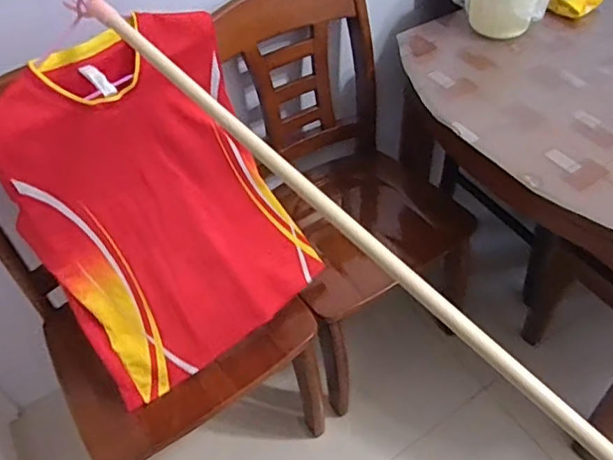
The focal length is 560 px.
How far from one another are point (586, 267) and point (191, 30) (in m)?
0.879

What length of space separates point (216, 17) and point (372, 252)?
0.767 meters

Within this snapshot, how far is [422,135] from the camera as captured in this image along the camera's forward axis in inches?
53.81

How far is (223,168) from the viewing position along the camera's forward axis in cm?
101.6

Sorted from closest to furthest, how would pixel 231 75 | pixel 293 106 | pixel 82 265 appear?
pixel 82 265 → pixel 231 75 → pixel 293 106

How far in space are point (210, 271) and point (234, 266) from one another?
4.3 cm

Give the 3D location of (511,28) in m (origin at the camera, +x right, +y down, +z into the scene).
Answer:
(0.433, -0.428, 1.127)

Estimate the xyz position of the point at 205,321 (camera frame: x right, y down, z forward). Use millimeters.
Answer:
(-181, 164, 1041)

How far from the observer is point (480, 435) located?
4.425 feet

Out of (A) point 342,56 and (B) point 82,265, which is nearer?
(B) point 82,265

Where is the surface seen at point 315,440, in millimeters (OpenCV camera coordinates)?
(25, 512, 1406)

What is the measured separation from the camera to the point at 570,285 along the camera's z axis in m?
1.377

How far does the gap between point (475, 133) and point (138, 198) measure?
1.954 feet

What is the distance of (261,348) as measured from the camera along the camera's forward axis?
3.659 feet

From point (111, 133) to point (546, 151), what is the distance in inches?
27.93

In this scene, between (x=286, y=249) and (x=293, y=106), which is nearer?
(x=286, y=249)

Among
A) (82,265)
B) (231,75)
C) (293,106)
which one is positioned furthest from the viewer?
(293,106)

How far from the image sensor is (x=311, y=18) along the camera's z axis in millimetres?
1179

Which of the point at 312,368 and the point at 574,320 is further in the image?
the point at 574,320

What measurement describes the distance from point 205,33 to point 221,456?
0.965 metres

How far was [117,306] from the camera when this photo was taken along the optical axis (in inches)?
39.30

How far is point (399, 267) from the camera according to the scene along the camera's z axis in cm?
56.7

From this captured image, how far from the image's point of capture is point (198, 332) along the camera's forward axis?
1.040m
